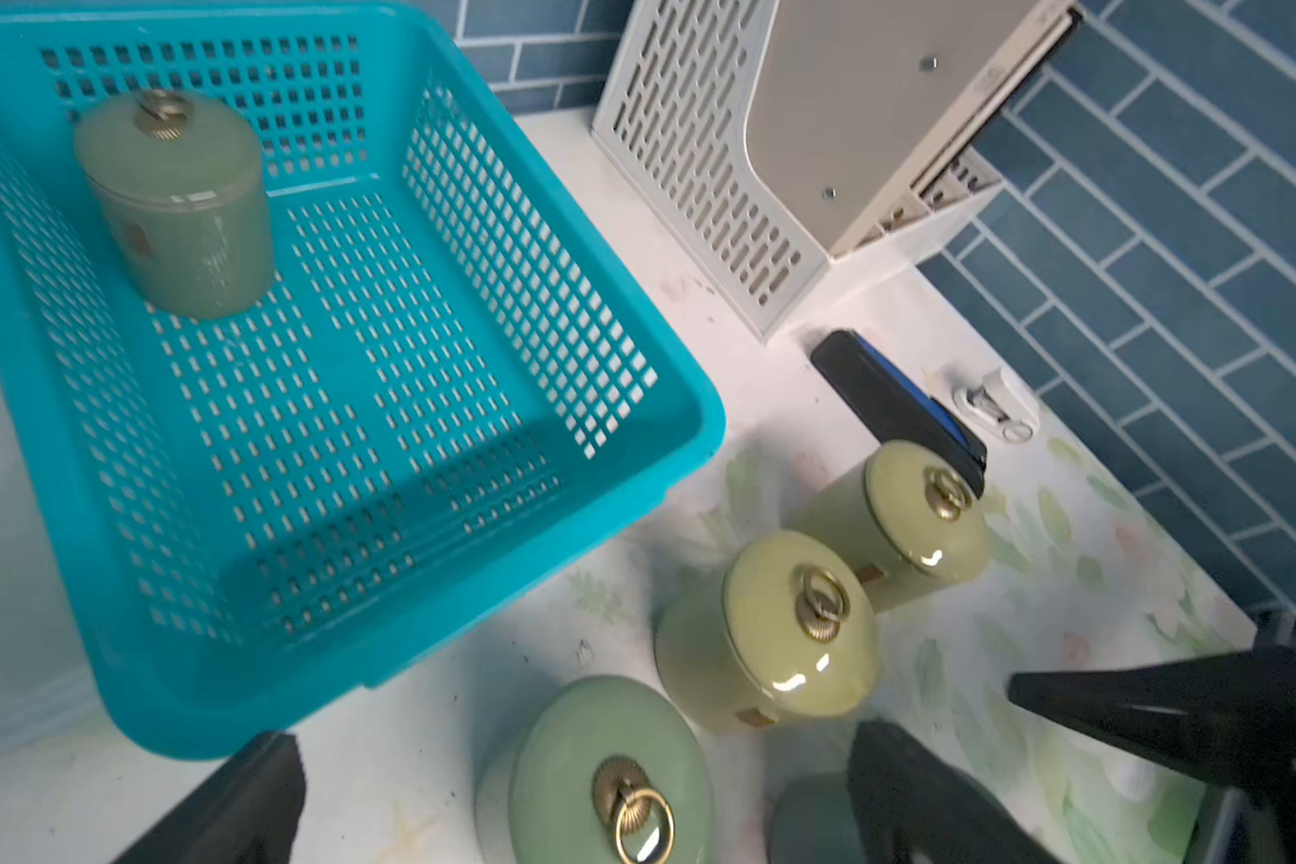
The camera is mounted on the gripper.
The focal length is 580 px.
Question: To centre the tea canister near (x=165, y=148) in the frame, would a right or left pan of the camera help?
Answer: Left.

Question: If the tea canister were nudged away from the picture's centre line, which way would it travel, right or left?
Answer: Left.

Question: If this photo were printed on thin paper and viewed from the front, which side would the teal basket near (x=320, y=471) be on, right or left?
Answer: Left.

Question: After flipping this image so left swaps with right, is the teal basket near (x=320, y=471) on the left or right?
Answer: Right.

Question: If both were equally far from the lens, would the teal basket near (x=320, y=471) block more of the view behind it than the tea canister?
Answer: Yes.

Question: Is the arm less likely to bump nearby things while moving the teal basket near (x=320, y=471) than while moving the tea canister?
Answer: No.

